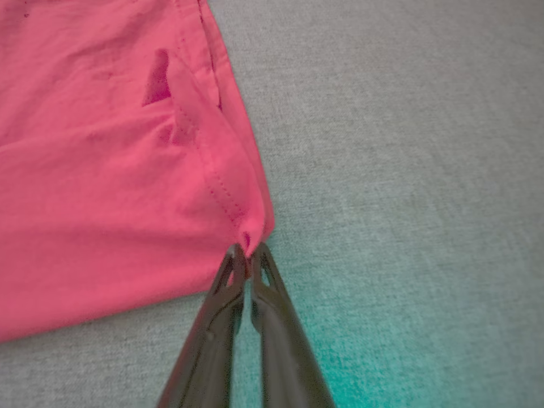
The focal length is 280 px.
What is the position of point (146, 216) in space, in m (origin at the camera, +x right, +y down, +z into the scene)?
(-0.055, 0.005, 0.118)

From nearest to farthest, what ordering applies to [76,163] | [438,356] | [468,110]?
1. [438,356]
2. [76,163]
3. [468,110]

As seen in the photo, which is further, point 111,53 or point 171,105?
point 111,53

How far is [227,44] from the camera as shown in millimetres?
178

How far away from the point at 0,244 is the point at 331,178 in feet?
0.494

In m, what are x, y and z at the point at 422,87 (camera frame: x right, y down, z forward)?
(0.080, -0.062, 0.162)

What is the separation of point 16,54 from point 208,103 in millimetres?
134

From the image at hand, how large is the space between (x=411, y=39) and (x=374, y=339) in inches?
6.98

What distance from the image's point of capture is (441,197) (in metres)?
0.129

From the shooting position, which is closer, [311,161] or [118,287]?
[118,287]

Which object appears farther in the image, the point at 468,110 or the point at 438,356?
the point at 468,110

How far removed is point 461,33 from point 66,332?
270mm

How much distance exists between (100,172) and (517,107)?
212mm

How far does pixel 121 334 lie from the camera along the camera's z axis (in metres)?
0.100

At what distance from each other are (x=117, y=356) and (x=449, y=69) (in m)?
0.219

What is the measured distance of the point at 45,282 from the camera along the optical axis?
104 mm

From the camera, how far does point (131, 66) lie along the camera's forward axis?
160 mm

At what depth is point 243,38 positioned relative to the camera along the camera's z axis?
0.183 meters

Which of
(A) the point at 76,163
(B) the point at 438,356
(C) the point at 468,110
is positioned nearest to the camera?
(B) the point at 438,356

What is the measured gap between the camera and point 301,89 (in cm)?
15.8

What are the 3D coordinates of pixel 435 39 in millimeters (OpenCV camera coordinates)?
(99, -100, 186)

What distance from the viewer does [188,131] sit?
0.433ft

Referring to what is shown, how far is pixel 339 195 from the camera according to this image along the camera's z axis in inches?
5.03
